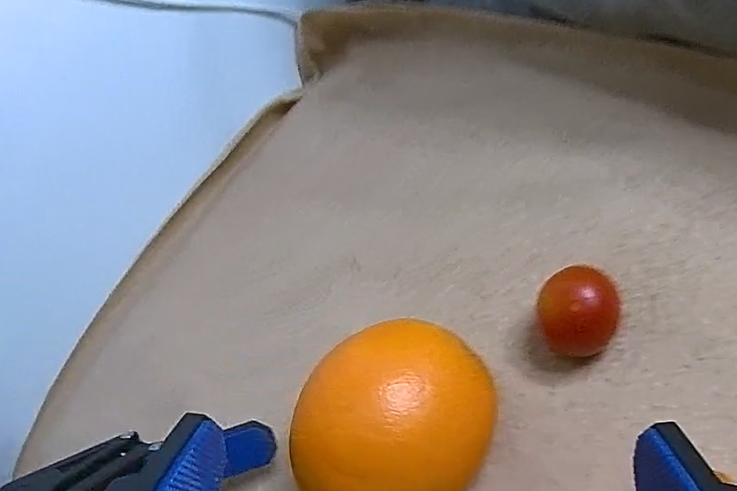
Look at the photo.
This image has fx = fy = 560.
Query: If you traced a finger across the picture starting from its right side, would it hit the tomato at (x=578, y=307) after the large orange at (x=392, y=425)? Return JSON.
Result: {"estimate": "no"}
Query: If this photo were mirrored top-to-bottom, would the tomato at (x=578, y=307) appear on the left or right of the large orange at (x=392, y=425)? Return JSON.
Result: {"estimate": "right"}
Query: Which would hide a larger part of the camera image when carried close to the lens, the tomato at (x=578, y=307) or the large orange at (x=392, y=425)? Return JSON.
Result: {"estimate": "the large orange"}
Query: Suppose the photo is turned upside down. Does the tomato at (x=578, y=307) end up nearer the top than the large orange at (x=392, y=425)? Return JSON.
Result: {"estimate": "no"}
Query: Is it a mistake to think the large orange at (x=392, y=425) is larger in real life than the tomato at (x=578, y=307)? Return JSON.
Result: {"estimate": "no"}
